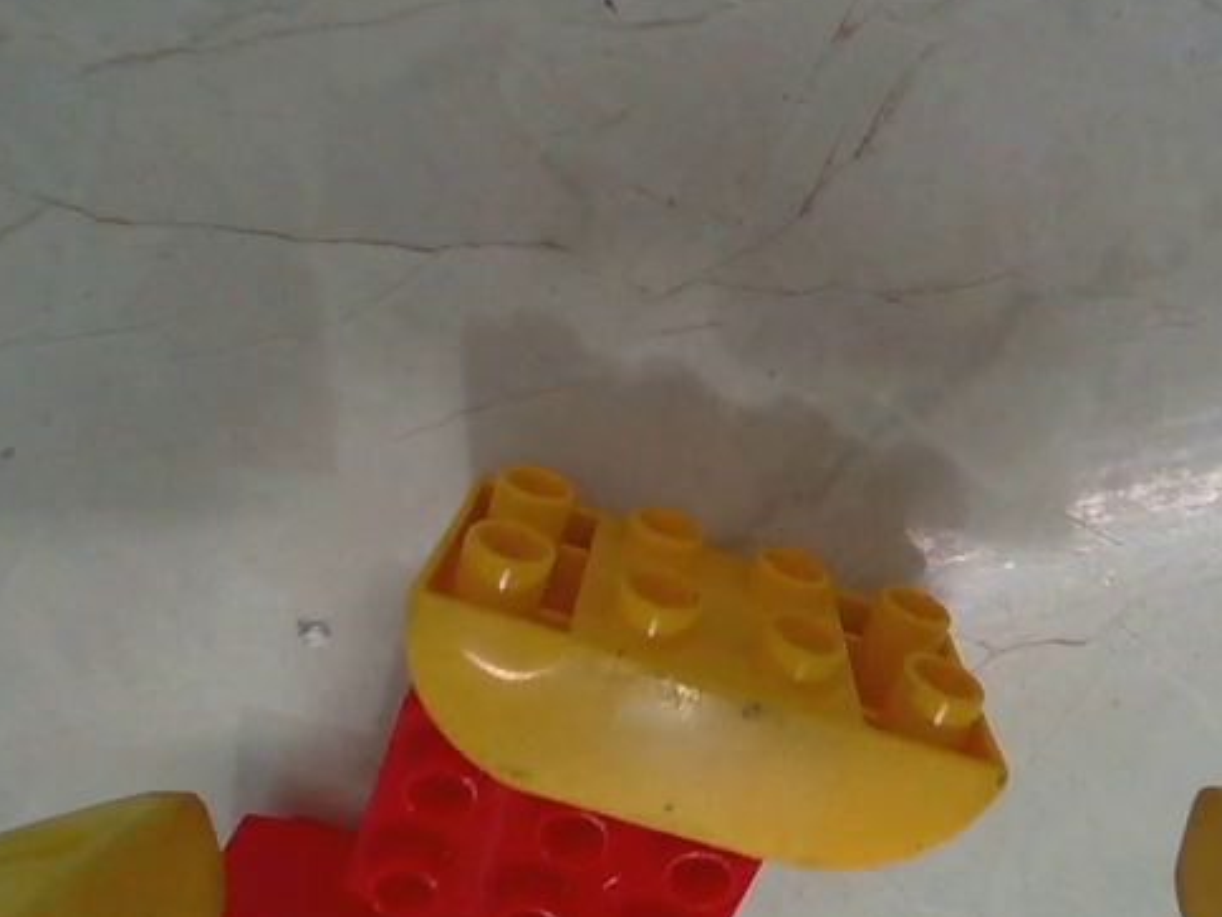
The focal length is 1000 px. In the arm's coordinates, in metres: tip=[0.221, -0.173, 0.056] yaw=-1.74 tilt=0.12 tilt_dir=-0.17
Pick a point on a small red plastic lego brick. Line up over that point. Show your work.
Small red plastic lego brick: at (551, 875)
Going straight down, the gripper lands at: (695, 783)
Offset right in the image ≈ -0.018 m
Offset up in the image ≈ -0.024 m
Image right, in the arm's axes = (cos(yaw), sin(yaw)) = (cos(-1.74), sin(-1.74)) = (-0.168, -0.986)
Image up, in the arm's axes = (-sin(yaw), cos(yaw)) = (0.986, -0.168)
Move = offset right × image right + offset up × image up = -0.018 × (-0.168, -0.986) + (-0.024) × (0.986, -0.168) = (-0.021, 0.022) m
Target = tip + move = (0.221, -0.173) + (-0.021, 0.022) = (0.200, -0.151) m
Distance to move = √((-0.021)² + 0.022²) = 0.030 m
Lined up to begin with (within 0.02 m)? 0.030 ≥ 0.02, so no
